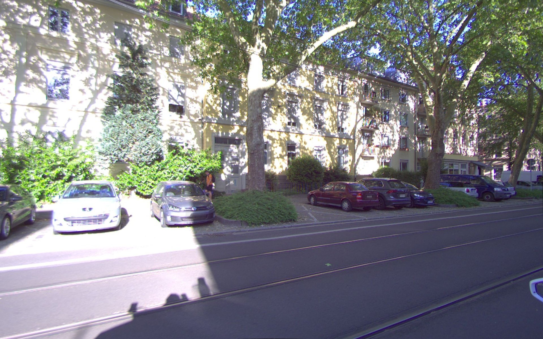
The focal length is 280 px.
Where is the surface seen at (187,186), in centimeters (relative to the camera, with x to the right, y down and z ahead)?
(-349, 58, 1122)

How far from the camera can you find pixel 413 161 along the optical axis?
3538 centimetres

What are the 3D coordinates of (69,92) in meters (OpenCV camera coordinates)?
(-12.60, -4.72, 17.24)

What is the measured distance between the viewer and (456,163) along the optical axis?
4086 cm

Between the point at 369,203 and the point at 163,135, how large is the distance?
14588mm

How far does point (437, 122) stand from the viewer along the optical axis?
59.4 feet

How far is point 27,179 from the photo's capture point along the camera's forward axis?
1340cm

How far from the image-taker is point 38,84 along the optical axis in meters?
16.5

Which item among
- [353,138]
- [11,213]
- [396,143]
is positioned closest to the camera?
[11,213]

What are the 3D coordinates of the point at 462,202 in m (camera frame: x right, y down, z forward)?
(11.33, 1.81, 16.71)

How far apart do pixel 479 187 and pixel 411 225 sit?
1645 centimetres

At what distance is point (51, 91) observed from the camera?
20.7m

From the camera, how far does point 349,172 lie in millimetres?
29544

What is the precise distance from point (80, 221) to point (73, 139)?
39.8 feet

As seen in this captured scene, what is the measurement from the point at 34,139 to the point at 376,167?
1101 inches

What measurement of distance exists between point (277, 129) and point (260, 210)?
613 inches

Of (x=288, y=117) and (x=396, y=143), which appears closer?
(x=288, y=117)

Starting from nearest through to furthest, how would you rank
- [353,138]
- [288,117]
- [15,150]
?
[15,150] < [288,117] < [353,138]

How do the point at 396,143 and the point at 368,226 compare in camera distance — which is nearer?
the point at 368,226

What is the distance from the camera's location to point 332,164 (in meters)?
25.0

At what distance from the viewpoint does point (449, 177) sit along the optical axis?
2282cm

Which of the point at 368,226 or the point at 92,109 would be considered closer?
the point at 368,226

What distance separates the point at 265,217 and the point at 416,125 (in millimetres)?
32607
